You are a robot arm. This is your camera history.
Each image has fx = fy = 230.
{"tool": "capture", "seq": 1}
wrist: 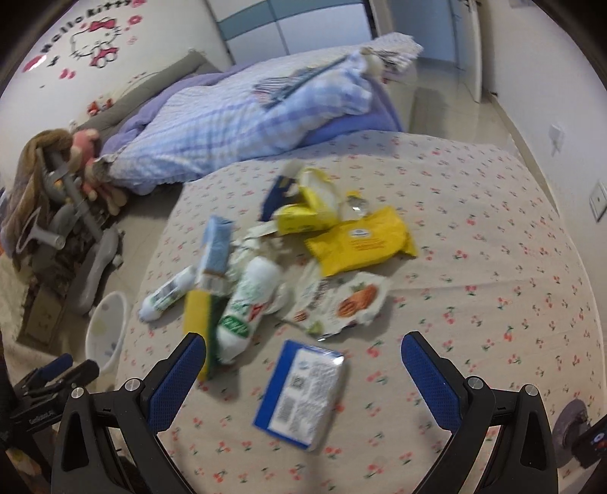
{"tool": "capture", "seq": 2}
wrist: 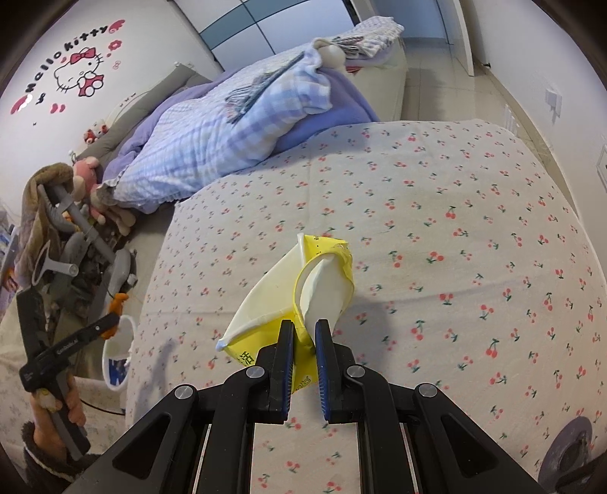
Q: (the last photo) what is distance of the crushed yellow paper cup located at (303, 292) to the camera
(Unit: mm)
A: Around 129 millimetres.
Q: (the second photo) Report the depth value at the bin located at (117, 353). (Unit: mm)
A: The depth is 436 millimetres.
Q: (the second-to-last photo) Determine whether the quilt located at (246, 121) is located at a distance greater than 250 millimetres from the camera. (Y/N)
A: Y
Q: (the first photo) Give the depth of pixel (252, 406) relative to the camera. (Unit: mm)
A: Estimated at 203 millimetres.
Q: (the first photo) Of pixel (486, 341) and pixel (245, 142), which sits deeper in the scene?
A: The farther one is pixel (245, 142).
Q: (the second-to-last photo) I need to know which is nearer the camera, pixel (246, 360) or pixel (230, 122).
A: It's pixel (246, 360).
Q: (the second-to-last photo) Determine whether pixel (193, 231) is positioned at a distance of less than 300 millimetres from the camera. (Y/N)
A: N
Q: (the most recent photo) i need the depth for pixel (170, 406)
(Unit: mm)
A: The depth is 53 millimetres.
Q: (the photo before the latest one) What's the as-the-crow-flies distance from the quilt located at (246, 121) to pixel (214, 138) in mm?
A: Straight line: 141 millimetres.
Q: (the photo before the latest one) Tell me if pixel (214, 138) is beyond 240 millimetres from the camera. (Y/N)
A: Y
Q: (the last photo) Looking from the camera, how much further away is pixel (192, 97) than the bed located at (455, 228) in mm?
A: Roughly 975 millimetres.
